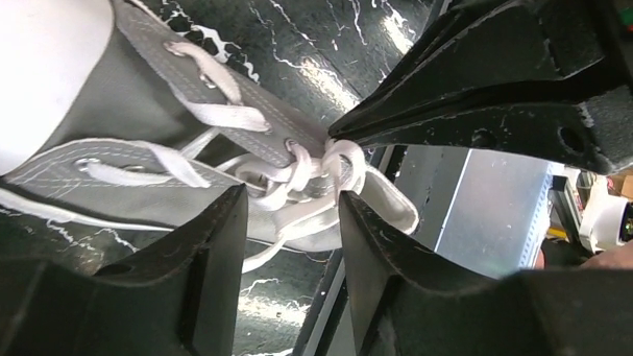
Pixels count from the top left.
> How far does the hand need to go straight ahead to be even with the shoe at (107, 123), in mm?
Measured along the approach axis, the fingertips are short of the shoe at (107, 123) by 16 mm.
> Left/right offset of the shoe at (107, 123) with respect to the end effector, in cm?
Centering the tool tip on the shoe at (107, 123) calls for a sideways translation of 6.6 cm left.
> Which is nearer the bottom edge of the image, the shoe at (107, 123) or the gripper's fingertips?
The gripper's fingertips are closer to the bottom edge than the shoe at (107, 123).
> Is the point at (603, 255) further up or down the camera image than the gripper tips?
The point at (603, 255) is further down in the camera image.
